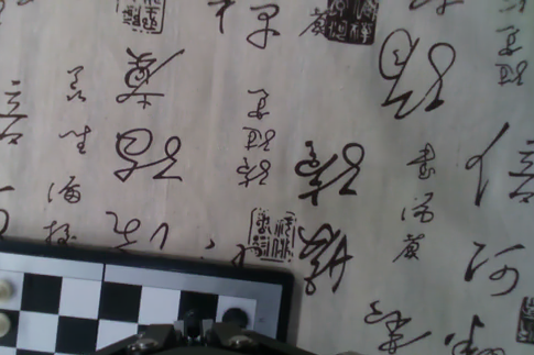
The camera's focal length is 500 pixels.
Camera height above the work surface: 297 mm.
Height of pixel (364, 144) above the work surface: 0 mm.
